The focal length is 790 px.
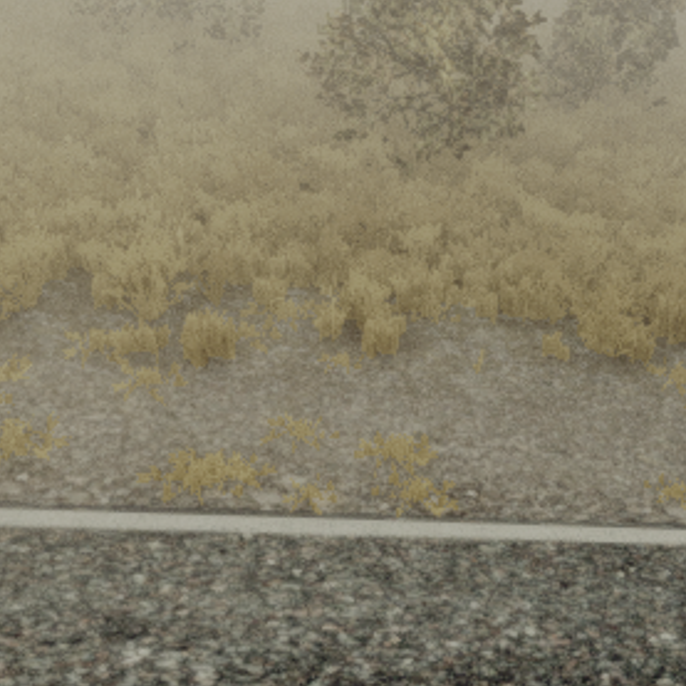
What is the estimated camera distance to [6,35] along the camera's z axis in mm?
14037

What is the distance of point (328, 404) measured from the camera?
640 cm

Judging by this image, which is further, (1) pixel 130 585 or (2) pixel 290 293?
(2) pixel 290 293

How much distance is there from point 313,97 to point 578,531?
9858 millimetres

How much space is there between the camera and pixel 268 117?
1257 centimetres

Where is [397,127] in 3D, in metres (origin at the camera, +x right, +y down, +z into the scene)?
(0.88, -3.03, 11.87)

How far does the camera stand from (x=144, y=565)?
15.1 ft

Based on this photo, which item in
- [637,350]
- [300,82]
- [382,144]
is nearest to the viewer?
[637,350]

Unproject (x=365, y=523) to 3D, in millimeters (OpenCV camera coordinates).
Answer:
(162, 1168, 4995)

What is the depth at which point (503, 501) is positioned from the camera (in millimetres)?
5431

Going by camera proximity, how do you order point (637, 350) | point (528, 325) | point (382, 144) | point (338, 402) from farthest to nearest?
point (382, 144), point (528, 325), point (637, 350), point (338, 402)

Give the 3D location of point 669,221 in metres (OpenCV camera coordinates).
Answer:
(4.56, -1.66, 10.67)

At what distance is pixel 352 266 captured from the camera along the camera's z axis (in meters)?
8.18

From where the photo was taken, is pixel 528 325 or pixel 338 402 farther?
pixel 528 325

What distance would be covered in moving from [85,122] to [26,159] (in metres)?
1.04

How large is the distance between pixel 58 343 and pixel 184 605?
331cm

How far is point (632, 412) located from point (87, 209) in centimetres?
561

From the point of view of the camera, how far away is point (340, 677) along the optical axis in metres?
3.90

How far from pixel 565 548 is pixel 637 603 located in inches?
23.3

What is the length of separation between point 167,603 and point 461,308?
471 centimetres

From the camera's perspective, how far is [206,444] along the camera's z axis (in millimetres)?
5884

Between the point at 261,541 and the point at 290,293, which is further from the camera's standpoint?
the point at 290,293

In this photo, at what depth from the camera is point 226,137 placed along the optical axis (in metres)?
10.7
